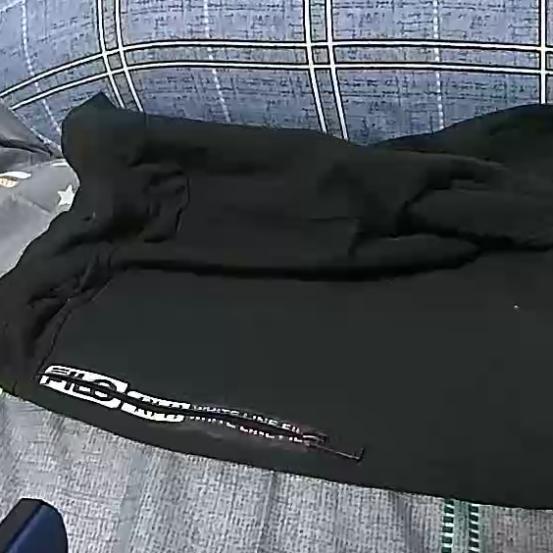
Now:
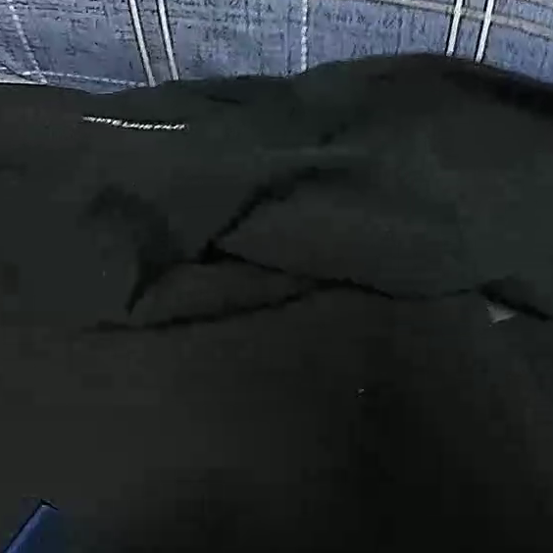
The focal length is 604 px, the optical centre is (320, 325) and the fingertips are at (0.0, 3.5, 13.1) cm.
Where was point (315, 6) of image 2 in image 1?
[445, 80]
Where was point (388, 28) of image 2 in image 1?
[498, 91]
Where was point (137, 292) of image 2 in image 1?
[356, 243]
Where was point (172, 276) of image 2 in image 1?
[375, 240]
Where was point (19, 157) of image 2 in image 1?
[266, 162]
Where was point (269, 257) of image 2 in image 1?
[443, 218]
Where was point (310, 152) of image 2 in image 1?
[459, 159]
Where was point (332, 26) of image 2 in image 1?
[459, 94]
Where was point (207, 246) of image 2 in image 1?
[400, 211]
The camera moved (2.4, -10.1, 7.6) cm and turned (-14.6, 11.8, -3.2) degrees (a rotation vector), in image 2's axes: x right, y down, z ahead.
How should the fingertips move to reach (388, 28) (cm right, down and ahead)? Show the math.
Same point in image 1: (498, 91)
Lens distortion: noticeable, but triangulation still works here
Corrected for the turn = (498, 91) rotated by (14.6, -11.8, 3.2) degrees = (402, -86)
Shift in y = -86 - 28 = -114 px
Pixels from centre = -86 - 325 = -411 px
Depth = (focal length * move down - pixels from centre * move ahead) / shift = (604 * (-10.1) - (-411) * 7.6) / (-114) = (-6100.4 - (-3123.6)) / (-114) = -2976.8 / (-114) = 26.1 cm
Right of the camera ≈ 3.3 cm
Down from the camera ≈ -14.1 cm
Offset = (right, down, depth) - fingertips = (3.3, -14.1, 26.1) - (0.0, 3.5, 13.1) = (3.3, -17.6, 13.0) cm
Between the fingers? no
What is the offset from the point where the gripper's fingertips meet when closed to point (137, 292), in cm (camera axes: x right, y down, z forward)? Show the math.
Same point in image 1: (356, 243)
Lens distortion: small
Corrected for the turn = (356, 243) rotated by (14.6, -11.8, 3.2) degrees = (238, 74)
Shift in y = 74 - 292 = -218 px
Pixels from centre = 74 - 325 = -251 px
Depth = (focal length * move down - pixels from centre * move ahead) / shift = (604 * (-10.1) - (-251) * 7.6) / (-218) = (-6100.4 - (-1907.6)) / (-218) = -4192.8 / (-218) = 19.2 cm
Right of the camera ≈ -6.0 cm
Down from the camera ≈ -1.1 cm
Offset = (right, down, depth) - fingertips = (-6.0, -1.1, 19.2) - (0.0, 3.5, 13.1) = (-6.0, -4.6, 6.1) cm
Between the fingers? no
